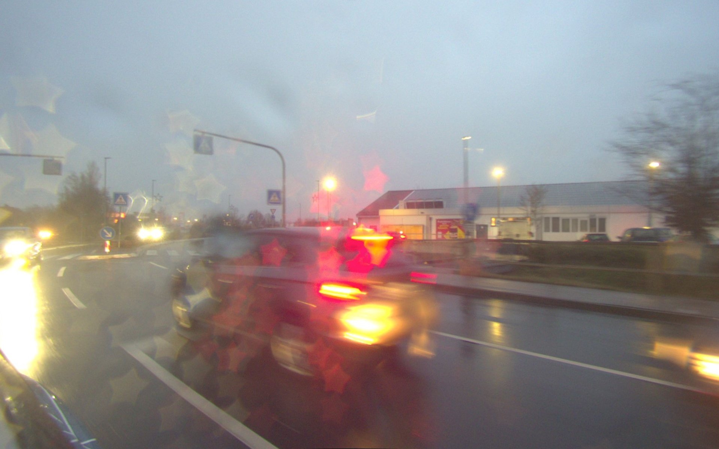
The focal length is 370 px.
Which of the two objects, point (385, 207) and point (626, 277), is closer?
point (626, 277)

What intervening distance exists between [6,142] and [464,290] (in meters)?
25.9

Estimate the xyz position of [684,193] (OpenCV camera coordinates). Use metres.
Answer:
(11.51, -1.01, 13.00)

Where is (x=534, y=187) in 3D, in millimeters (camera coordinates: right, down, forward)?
(14055, -2730, 29076)

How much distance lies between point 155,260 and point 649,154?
21330 mm

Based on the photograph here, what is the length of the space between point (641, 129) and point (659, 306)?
28.4 ft

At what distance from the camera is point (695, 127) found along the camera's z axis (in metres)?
13.8

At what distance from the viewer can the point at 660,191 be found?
44.5ft

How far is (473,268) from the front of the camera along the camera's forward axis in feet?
38.4

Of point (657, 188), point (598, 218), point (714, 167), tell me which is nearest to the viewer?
point (714, 167)

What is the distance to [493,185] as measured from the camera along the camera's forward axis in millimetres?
11542

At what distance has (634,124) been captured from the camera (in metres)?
13.2

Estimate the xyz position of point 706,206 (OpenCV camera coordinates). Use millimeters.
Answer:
(11715, -531, 12434)

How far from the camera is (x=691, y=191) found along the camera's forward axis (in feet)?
41.2

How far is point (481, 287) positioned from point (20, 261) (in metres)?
17.2

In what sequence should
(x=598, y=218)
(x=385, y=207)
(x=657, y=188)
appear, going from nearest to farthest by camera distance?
(x=657, y=188) < (x=598, y=218) < (x=385, y=207)

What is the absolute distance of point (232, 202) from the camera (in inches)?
1542

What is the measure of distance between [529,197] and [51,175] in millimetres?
32596

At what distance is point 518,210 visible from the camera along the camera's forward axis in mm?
41017

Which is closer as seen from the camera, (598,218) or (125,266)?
(125,266)

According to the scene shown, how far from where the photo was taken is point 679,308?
685 cm

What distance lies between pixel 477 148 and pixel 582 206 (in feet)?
108
